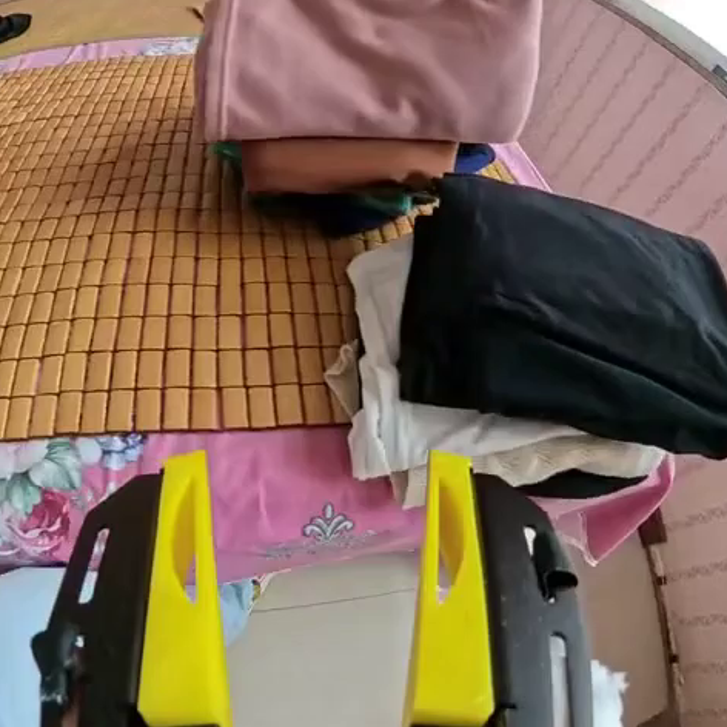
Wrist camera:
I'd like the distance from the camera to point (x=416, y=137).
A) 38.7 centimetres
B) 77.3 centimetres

A

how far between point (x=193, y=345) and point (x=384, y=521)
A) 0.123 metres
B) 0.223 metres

B

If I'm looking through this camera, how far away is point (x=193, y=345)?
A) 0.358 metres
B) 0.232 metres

A

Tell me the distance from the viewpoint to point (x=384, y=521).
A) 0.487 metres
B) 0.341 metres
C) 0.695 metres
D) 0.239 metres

B

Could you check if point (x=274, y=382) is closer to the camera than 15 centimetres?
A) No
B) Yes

A

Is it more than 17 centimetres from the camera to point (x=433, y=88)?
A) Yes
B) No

A

